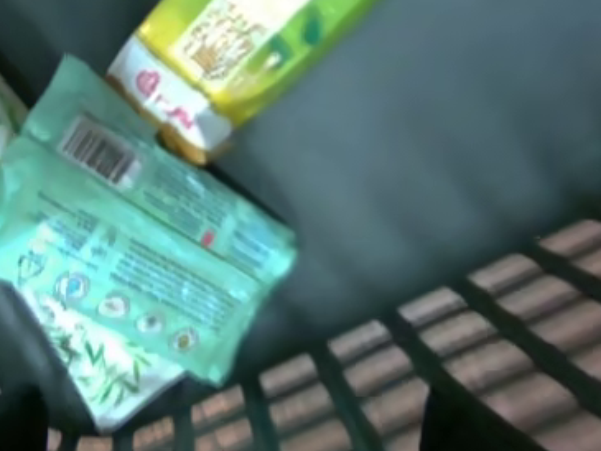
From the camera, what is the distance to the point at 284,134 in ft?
0.816

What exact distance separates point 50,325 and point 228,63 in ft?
0.438

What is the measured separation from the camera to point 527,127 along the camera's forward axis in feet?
0.887

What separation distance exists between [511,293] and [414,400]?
0.225 feet

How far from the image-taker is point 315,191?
10.14 inches

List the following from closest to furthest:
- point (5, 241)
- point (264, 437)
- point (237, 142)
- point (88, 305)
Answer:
point (5, 241) → point (88, 305) → point (264, 437) → point (237, 142)

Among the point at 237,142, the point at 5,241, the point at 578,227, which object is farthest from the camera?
the point at 578,227

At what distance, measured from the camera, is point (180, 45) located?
197 millimetres

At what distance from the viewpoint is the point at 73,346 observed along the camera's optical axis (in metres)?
0.225

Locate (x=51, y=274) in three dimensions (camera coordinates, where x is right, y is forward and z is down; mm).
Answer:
(-92, 187, 18)

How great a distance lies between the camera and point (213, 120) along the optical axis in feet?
0.678

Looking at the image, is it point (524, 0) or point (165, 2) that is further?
point (524, 0)

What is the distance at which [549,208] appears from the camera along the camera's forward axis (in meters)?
0.280

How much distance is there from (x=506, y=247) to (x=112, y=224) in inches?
7.41

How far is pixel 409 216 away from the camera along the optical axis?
26.8cm

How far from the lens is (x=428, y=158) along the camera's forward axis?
0.264 metres

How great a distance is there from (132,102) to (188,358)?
0.359ft

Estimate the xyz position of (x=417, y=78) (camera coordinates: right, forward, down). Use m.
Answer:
(0.053, 0.256, -0.068)

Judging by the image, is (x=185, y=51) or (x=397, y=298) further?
(x=397, y=298)

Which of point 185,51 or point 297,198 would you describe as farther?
point 297,198

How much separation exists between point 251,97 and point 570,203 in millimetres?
170

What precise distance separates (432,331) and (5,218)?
0.180 metres

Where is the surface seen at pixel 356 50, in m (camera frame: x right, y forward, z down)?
(0.025, 0.247, -0.080)
